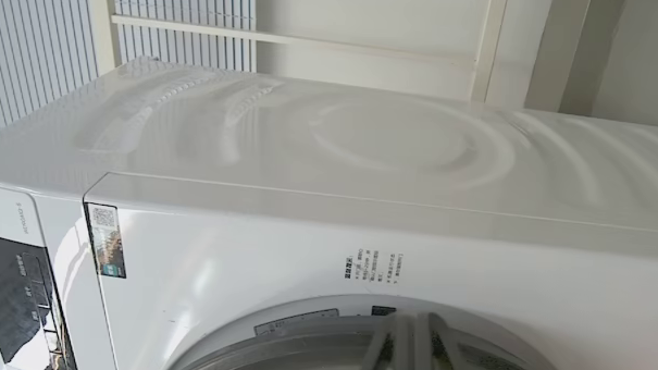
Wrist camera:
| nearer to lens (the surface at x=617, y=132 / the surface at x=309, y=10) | surface at x=617, y=132 |
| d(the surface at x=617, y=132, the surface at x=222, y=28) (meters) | 0.90 |
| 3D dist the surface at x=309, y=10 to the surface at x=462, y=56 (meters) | 0.37 |
